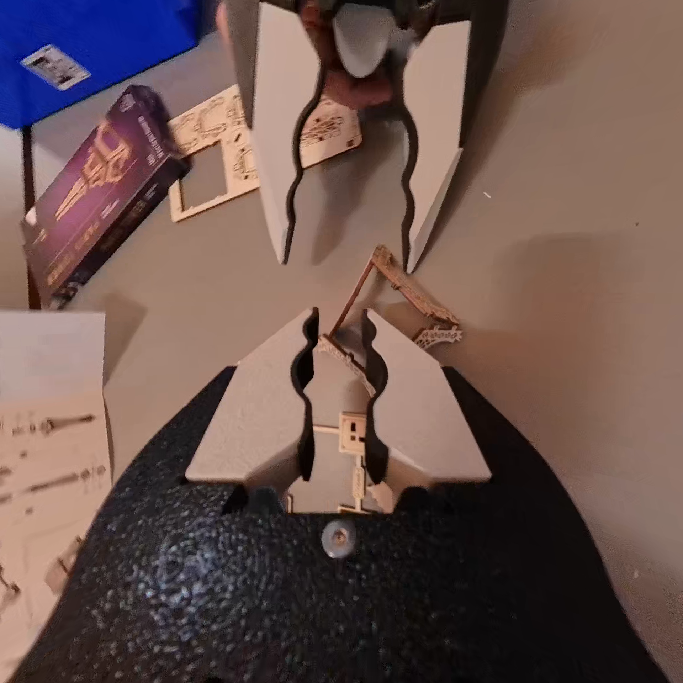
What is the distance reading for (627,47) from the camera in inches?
5.87

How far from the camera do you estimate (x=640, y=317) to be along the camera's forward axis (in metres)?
0.141

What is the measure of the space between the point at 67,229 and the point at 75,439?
0.615 feet

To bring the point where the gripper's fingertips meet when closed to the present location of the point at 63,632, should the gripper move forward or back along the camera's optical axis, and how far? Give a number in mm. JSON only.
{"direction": "back", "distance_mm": 110}

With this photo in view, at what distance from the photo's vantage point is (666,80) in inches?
5.63

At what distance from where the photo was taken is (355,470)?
0.591ft

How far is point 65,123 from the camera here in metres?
0.298

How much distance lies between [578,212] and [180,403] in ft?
0.958

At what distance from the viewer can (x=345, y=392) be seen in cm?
18.8

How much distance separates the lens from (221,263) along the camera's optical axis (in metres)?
0.226

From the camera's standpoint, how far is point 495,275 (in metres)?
0.163

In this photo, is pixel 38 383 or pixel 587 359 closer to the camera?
pixel 587 359

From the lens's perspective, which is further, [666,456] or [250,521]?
[666,456]

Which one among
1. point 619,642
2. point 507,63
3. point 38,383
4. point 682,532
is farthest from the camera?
point 38,383

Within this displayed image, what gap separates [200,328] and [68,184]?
19.5 centimetres

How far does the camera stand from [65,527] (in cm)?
22.6

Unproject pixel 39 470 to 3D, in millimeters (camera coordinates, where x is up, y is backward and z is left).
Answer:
(-100, -222, 234)

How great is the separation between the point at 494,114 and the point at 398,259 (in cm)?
9.8

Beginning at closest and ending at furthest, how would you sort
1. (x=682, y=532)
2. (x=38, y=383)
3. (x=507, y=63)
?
(x=682, y=532), (x=507, y=63), (x=38, y=383)

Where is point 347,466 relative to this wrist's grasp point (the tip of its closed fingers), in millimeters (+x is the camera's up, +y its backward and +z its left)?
(-95, -32, -4)

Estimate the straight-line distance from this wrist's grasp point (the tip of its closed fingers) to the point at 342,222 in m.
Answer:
0.079

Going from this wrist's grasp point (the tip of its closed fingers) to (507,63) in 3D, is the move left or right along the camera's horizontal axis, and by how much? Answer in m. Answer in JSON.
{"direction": "right", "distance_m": 0.097}

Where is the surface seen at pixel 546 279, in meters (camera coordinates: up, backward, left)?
(0.033, -0.155, -0.111)

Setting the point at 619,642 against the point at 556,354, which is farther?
the point at 556,354

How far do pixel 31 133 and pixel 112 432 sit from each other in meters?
0.349

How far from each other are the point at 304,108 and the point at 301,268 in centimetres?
9.4

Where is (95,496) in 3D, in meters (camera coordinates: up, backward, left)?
(-0.130, -0.240, 0.206)
